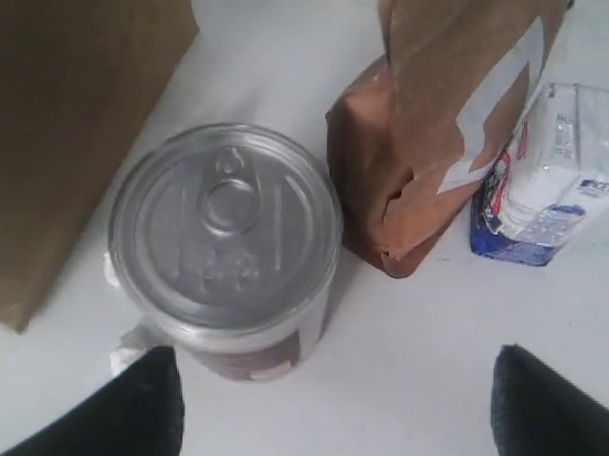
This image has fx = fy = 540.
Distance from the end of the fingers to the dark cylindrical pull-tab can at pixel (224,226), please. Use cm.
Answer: around 8.0 cm
